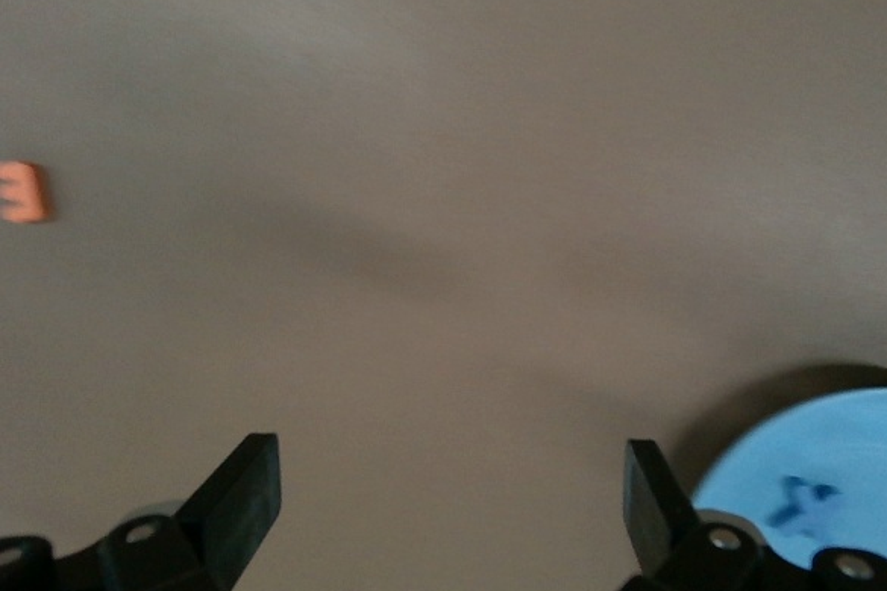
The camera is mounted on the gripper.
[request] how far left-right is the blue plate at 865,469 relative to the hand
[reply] For the blue plate at 865,469: 20.3 cm right.
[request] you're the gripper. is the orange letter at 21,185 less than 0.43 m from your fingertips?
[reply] yep
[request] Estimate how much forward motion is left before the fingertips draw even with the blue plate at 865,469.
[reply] 13.1 cm or so.
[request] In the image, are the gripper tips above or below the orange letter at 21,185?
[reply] In the image, the gripper tips are below the orange letter at 21,185.
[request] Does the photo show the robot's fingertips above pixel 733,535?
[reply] Yep.
